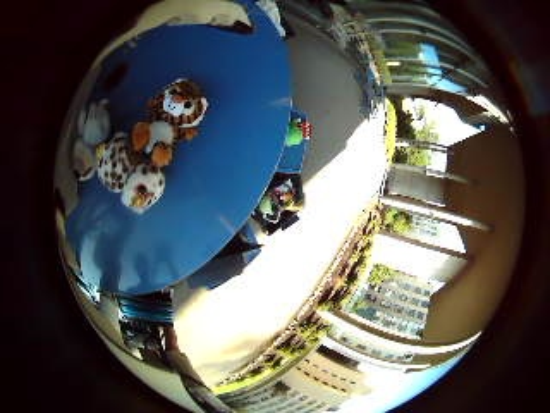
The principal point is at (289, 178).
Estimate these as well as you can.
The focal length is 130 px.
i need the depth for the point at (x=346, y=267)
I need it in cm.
About 459cm
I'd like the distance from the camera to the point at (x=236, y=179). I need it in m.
About 0.33m
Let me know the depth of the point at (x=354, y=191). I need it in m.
About 3.74m
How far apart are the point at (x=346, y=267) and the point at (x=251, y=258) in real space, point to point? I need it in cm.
About 542cm
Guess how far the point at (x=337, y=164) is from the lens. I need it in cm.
About 250cm
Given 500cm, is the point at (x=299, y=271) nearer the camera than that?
Yes
